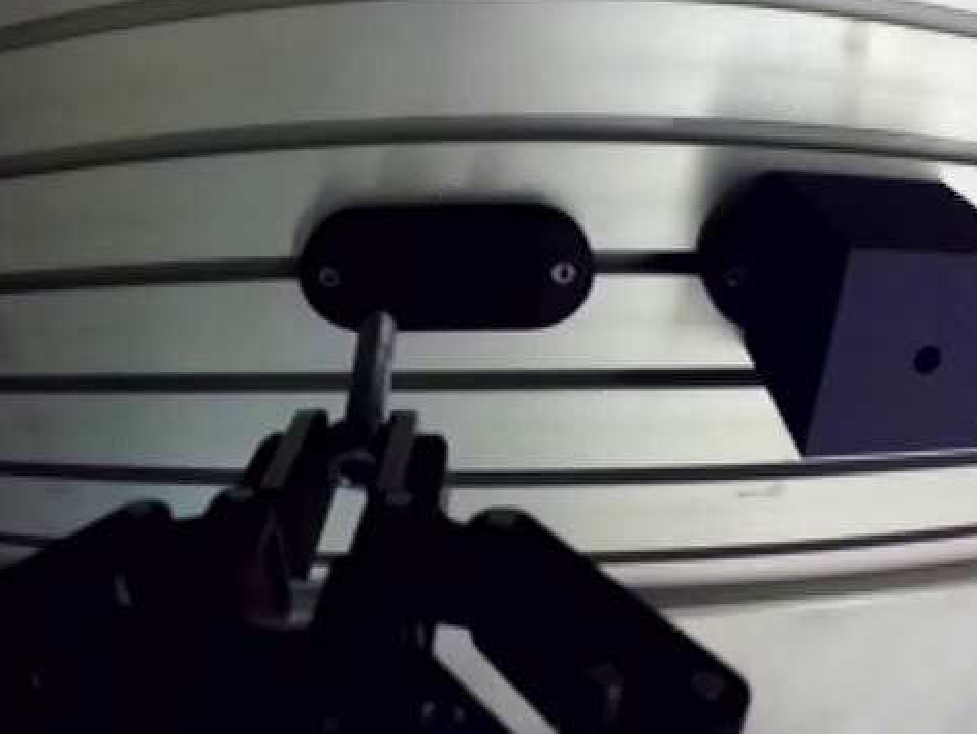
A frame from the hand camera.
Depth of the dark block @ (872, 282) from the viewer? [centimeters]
Estimated at 21.0 centimeters.

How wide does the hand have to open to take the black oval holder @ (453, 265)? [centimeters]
That'd be about 4.4 centimeters.

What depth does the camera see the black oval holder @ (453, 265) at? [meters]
That's 0.266 meters.

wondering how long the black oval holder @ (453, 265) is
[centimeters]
That's around 10.2 centimeters.

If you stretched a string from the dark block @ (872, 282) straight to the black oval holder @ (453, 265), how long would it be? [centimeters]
About 13.6 centimeters apart.

